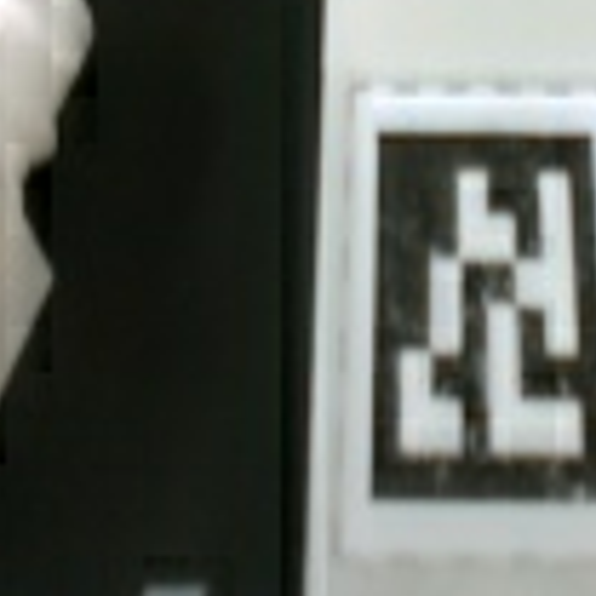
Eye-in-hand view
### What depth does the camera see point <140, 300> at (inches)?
Approximately 7.1 inches.

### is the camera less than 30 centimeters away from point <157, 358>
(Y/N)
Y

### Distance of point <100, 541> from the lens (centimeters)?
Roughly 17.0 centimeters.

